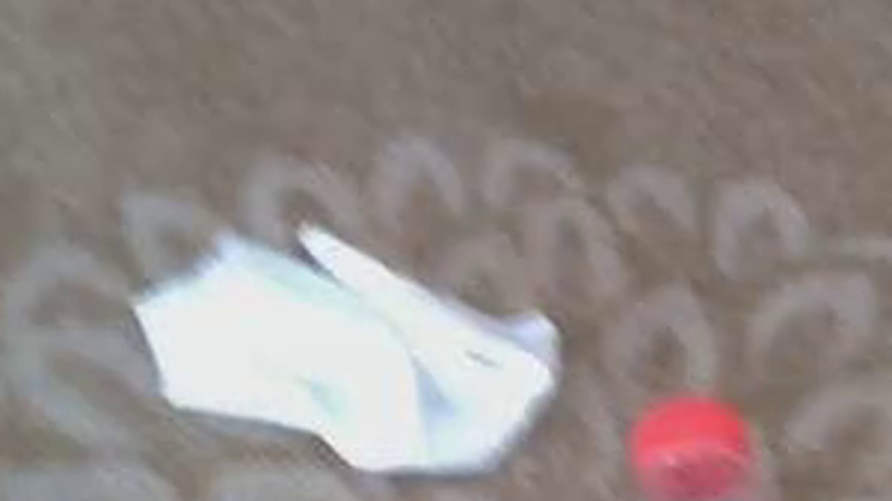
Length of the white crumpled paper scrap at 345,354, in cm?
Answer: Probably 12.5 centimeters.
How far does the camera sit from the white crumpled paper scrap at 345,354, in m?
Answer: Approximately 0.334 meters.
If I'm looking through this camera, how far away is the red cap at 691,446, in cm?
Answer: It's 30.8 centimeters away.
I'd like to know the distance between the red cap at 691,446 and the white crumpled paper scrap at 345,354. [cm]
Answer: roughly 10.3 centimeters
